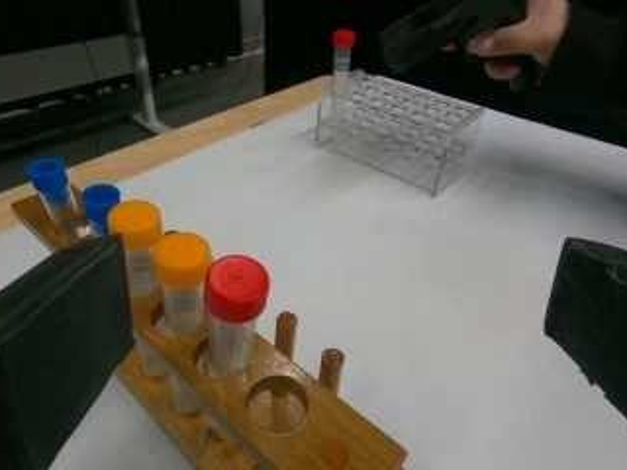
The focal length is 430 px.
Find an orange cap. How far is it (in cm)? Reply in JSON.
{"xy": [134, 218], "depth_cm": 17.1}
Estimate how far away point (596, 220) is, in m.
0.408
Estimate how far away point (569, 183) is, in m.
0.462
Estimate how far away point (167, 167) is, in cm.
44.7
